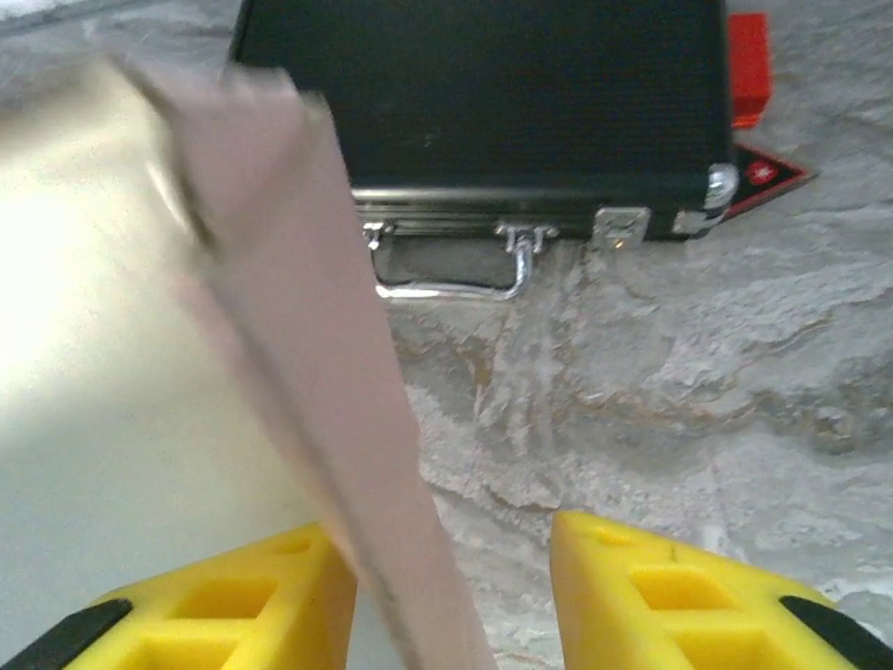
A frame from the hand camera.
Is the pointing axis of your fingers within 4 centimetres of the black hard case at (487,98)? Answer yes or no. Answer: No.
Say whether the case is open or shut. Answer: Shut
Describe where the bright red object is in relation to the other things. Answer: It is next to the right side of the black case, above the dark pointed piece with red edging.
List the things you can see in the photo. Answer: A black case with a silver handle, a red object, a dark pointed piece with red edging, a blurry pale object with a pinkish edge, and yellow gripper fingers on a grey marbled surface.
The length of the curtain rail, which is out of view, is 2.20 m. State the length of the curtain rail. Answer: The curtain rail is 2.20 m long.
